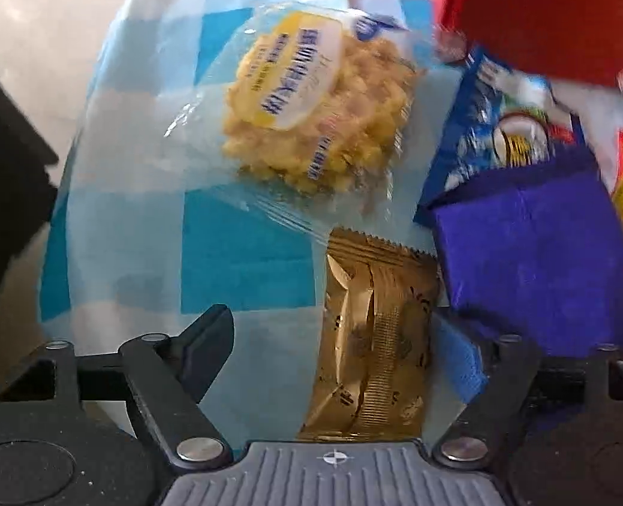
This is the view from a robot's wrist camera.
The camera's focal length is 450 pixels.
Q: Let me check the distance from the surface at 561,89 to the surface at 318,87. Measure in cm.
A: Somewhere around 13.2 centimetres.
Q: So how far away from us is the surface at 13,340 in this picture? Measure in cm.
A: Close to 32.2 centimetres.
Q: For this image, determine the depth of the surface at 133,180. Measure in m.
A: Roughly 0.189 metres.
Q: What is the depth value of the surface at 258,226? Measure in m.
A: The camera is 0.182 metres from the surface at 258,226.
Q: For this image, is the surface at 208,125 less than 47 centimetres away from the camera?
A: yep
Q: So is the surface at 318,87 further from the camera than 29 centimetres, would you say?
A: nope
